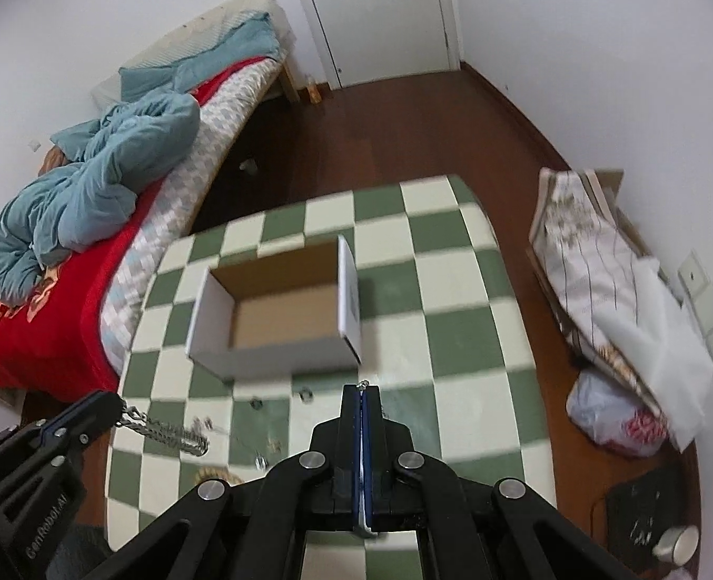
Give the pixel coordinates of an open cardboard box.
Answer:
(283, 312)

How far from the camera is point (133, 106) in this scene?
3.477 feet

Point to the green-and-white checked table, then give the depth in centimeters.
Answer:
[446,353], 32.7 centimeters

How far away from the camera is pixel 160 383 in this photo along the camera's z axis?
15.39 inches

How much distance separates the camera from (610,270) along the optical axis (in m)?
0.557

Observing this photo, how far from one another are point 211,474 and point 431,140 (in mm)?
1506

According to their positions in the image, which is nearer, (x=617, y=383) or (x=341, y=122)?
(x=617, y=383)

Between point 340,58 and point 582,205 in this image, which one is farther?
point 340,58

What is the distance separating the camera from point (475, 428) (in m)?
0.275

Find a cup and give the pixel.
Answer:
(677, 541)

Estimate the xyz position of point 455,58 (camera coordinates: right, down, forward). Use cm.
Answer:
(69.8, -168.6, 182.8)

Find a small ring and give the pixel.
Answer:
[305,393]

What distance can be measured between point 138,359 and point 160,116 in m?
0.575

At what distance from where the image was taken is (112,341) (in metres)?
0.472

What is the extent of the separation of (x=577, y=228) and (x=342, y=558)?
774 millimetres

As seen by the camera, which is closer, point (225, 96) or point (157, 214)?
point (157, 214)

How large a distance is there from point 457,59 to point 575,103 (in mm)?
1472

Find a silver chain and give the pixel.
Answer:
(167, 431)

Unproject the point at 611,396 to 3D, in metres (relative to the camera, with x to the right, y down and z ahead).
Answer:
(0.537, 0.214, 0.499)

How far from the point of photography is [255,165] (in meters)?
1.567

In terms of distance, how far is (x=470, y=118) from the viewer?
145.3cm

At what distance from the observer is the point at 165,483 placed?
30.2 centimetres
